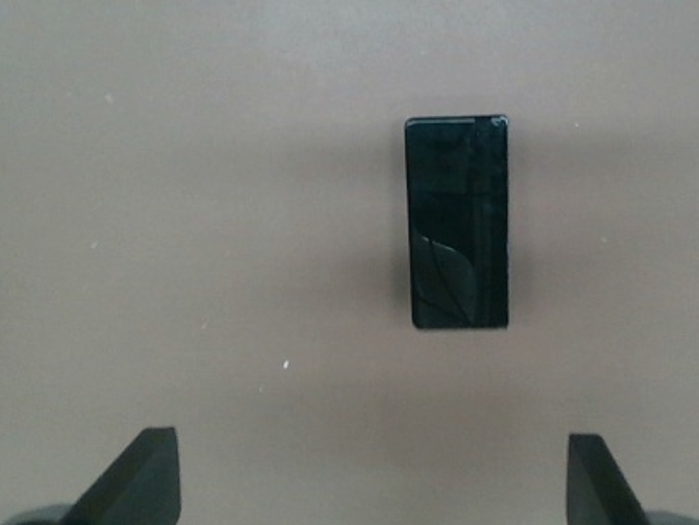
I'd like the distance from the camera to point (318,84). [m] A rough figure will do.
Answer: 0.46
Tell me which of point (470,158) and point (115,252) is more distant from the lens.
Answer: point (115,252)
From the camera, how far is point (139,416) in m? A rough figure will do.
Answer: 0.56
